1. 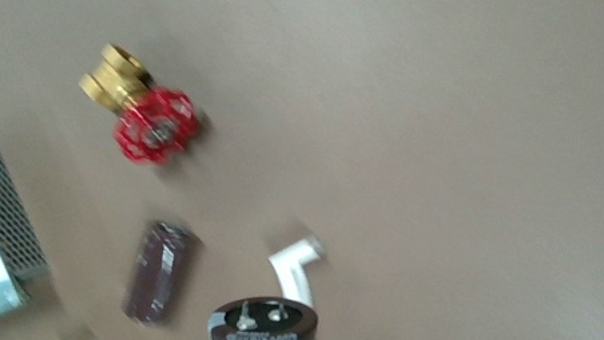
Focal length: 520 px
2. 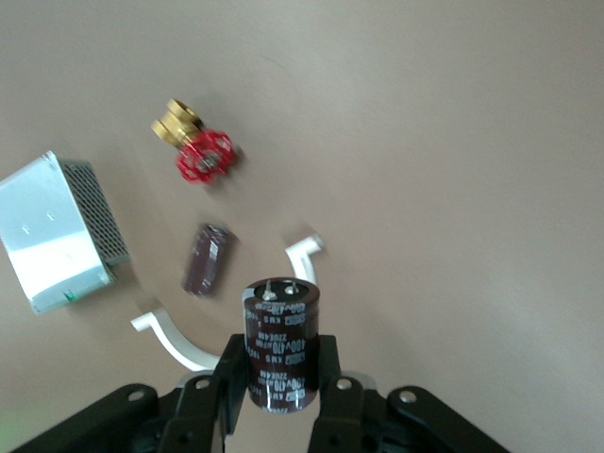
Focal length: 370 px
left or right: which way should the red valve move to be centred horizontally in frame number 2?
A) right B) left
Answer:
A) right
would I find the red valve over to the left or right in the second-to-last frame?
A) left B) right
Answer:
A) left
